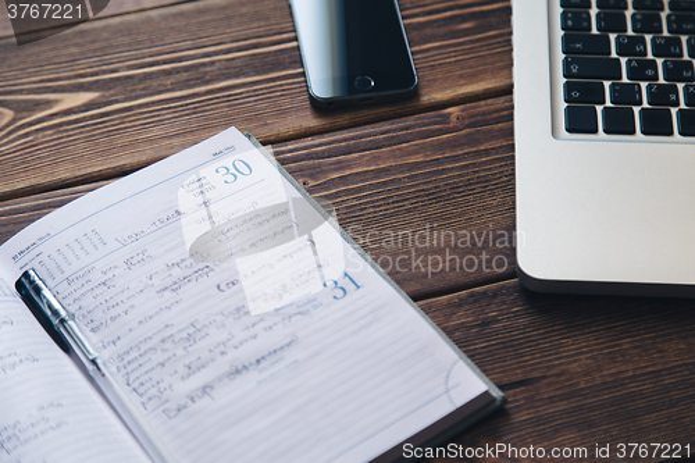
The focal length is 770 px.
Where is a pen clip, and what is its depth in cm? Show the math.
Location: (42, 305)
Opposite edges: (24, 273), (68, 351)
Size in the image = sqrt((68 - 24)**2 + (351 - 273)**2) = 90 px
Actual size ~ 3.9 cm
Depth = focal length * actual size / size in the image = 770 * 3.9 / 90 = 33.4 cm
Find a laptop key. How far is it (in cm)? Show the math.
Location: (591, 68)
Opposite edges: (563, 67), (620, 70)
Size in the image = sqrt((620 - 563)**2 + (70 - 67)**2) = 57 px
Actual size ~ 2.8 cm
Depth = focal length * actual size / size in the image = 770 * 2.8 / 57 = 37.8 cm
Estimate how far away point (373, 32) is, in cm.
41.0
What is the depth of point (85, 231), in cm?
35.0
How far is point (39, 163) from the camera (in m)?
0.388
